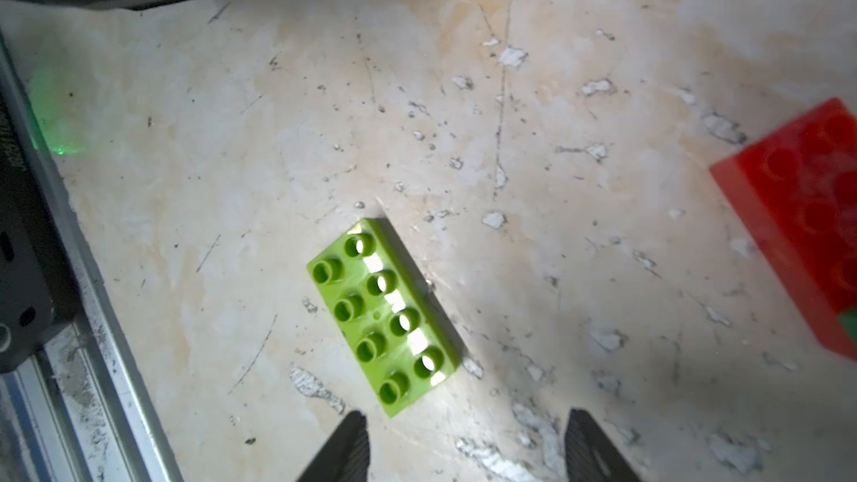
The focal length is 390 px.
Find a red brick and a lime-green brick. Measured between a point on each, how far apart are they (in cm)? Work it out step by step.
Red brick: pixel (834, 222), depth: about 10.5 cm
Lime-green brick: pixel (385, 318), depth: about 14.0 cm
Gap across the image: about 13.2 cm
Depth gap = 14.0 - 10.5 = 3.5 cm
Total distance = sqrt(gap across the image^2 + depth gap^2) = sqrt(13.2^2 + 3.5^2) = 13.7 cm
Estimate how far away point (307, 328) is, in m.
0.161
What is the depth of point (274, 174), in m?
0.168
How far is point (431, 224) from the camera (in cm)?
15.1
